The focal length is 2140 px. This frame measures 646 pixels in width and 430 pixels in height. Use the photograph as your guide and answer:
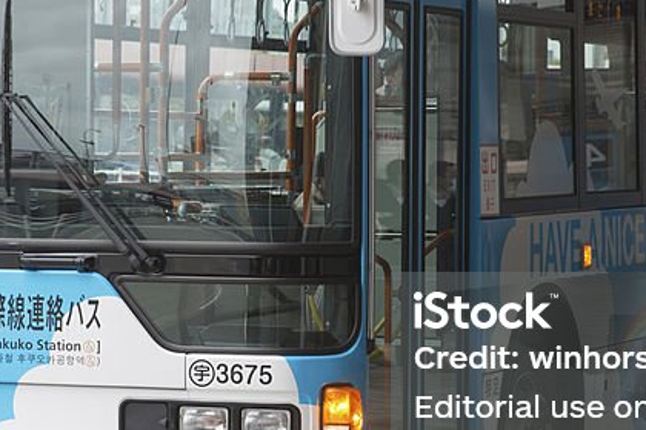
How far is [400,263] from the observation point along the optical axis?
7.65 metres

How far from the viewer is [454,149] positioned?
8039 millimetres

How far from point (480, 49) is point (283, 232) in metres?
1.50

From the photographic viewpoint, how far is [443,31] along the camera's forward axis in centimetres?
799

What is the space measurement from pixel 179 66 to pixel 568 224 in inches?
94.4

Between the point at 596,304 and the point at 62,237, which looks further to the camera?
the point at 596,304

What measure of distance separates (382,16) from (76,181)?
1.19 m

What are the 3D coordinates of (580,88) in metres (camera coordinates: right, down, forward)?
(1.09, -0.54, 9.07)

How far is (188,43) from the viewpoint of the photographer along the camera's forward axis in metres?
7.11

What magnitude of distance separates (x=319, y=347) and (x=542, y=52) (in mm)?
2166

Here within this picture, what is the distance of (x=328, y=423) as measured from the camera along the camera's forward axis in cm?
711

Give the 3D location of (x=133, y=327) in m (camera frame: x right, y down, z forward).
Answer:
(-0.64, 0.38, 7.19)

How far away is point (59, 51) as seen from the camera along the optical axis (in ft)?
23.9

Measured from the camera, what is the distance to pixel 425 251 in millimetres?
7829

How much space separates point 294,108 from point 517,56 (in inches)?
66.5

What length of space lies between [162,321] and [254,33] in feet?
3.33

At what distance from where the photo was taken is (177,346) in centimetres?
716

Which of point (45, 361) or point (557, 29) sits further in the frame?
point (557, 29)

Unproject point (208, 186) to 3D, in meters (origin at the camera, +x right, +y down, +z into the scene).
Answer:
(-0.38, -0.09, 7.13)

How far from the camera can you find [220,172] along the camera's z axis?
7120 millimetres
